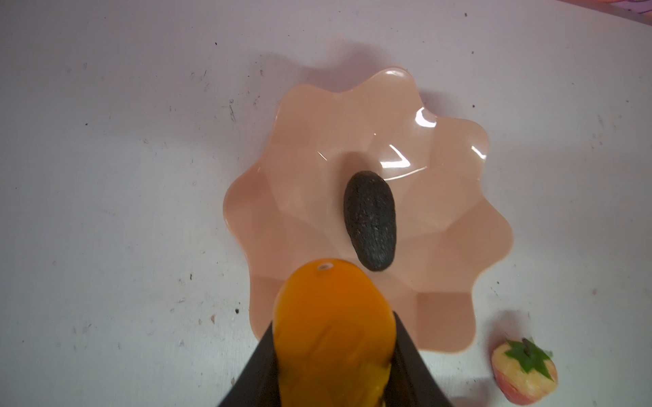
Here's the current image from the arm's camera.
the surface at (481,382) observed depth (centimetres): 27.6
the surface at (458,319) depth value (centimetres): 21.4
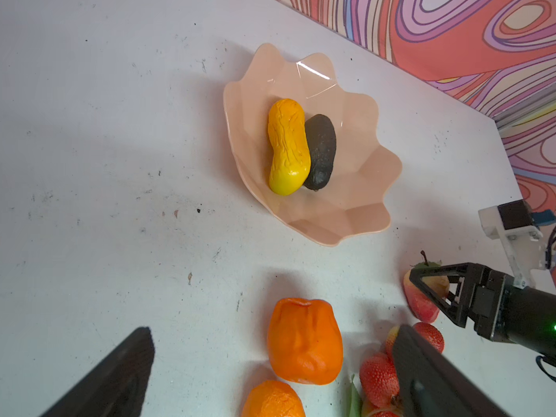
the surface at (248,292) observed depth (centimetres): 28.8
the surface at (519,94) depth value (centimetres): 71.5
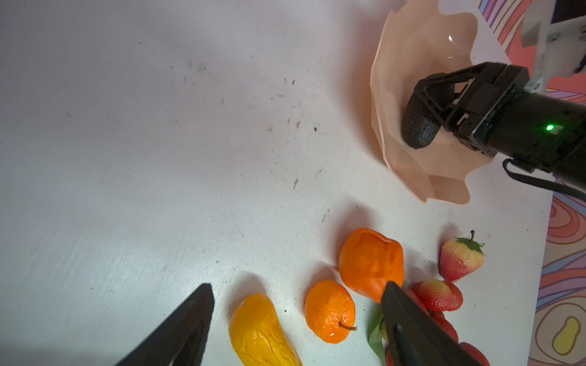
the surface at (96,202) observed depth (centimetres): 16.3
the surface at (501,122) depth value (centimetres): 20.4
